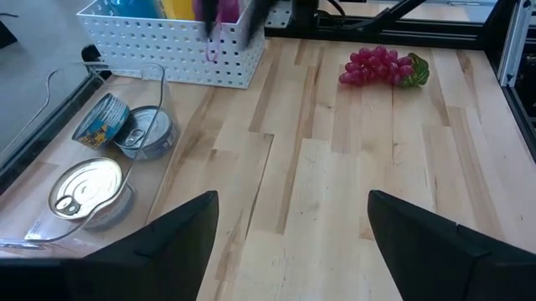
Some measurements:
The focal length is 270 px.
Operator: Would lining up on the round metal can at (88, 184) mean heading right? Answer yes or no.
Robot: No
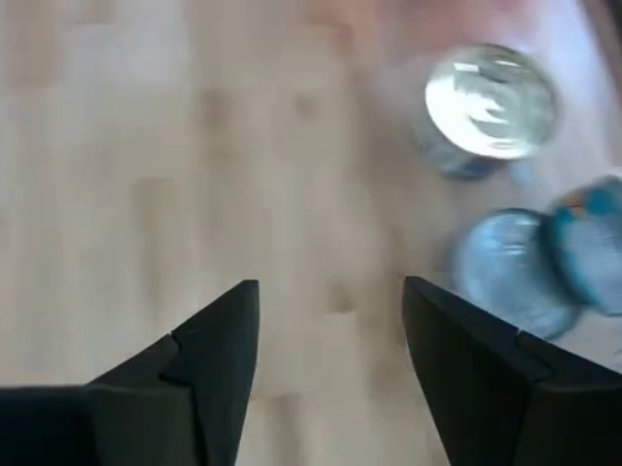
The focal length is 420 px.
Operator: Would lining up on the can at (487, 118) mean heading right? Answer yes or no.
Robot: Yes
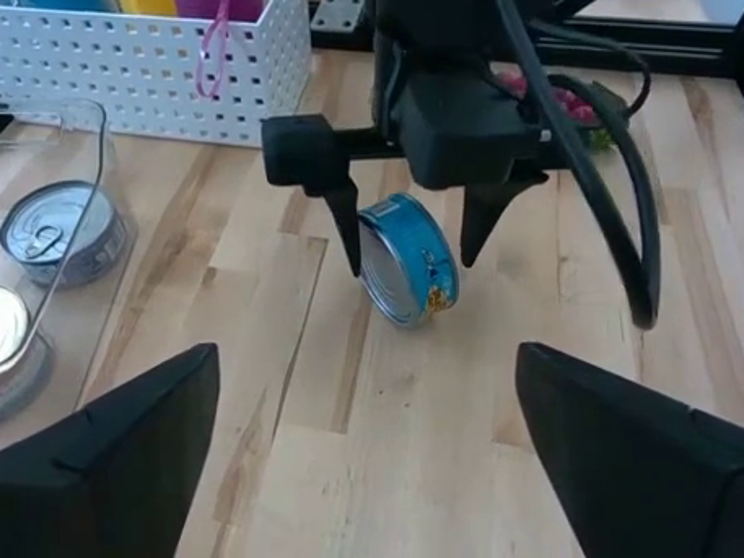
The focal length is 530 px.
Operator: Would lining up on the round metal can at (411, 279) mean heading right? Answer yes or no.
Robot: Yes
